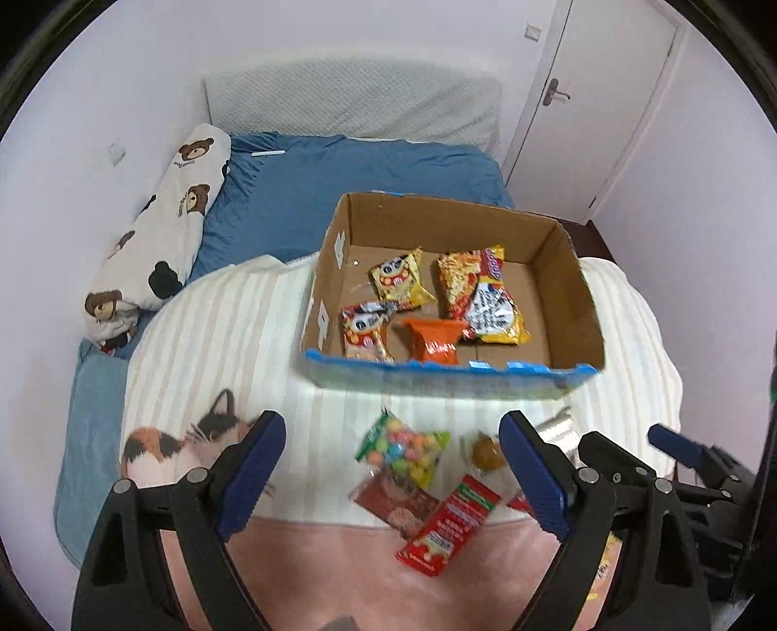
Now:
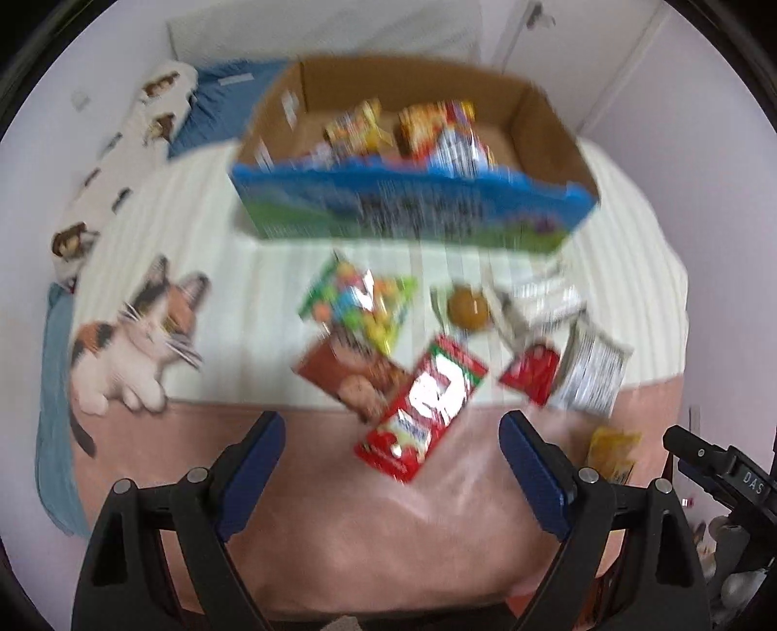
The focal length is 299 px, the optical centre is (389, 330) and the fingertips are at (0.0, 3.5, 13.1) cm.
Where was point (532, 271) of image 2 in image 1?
[543, 412]
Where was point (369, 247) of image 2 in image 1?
[413, 398]
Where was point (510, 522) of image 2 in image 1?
[510, 601]
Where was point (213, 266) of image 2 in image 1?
[278, 408]
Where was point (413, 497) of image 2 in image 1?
[437, 587]
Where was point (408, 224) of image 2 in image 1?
[446, 389]
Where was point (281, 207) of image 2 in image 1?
[343, 375]
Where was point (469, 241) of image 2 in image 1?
[494, 397]
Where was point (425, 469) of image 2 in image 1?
[448, 568]
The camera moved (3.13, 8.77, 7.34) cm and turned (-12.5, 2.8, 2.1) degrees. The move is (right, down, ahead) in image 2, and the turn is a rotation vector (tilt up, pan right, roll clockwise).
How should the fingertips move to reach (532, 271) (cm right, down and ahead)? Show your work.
Same point in image 1: (543, 412)
Lens distortion: too large to triangulate
Depth by eye: about 29.2 cm
Right of the camera: about 15.5 cm
Down from the camera: about -6.4 cm
Offset = (right, down, depth) - fingertips = (15.5, -6.4, 29.2) - (0.0, 3.5, 13.1) = (15.5, -9.9, 16.1) cm
If I closed now, would that point be between the fingertips? no
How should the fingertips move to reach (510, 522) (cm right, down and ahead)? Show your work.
Same point in image 1: (510, 601)
Lens distortion: too large to triangulate
Depth by eye: about 22.4 cm
Right of the camera: about 11.5 cm
Down from the camera: about 18.2 cm
Offset = (right, down, depth) - fingertips = (11.5, 18.2, 22.4) - (0.0, 3.5, 13.1) = (11.5, 14.7, 9.3) cm
If I closed now, would that point be between the fingertips? no
